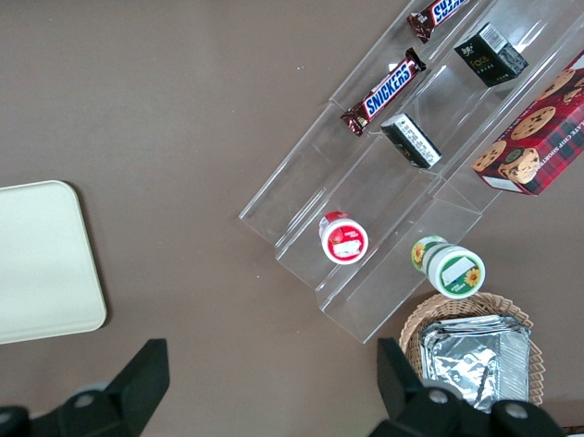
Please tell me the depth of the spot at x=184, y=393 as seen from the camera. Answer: The spot at x=184, y=393 sits about 65.2 cm away.
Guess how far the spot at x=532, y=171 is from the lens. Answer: Its depth is about 34.9 cm.
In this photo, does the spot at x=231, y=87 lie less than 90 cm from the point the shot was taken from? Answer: Yes.
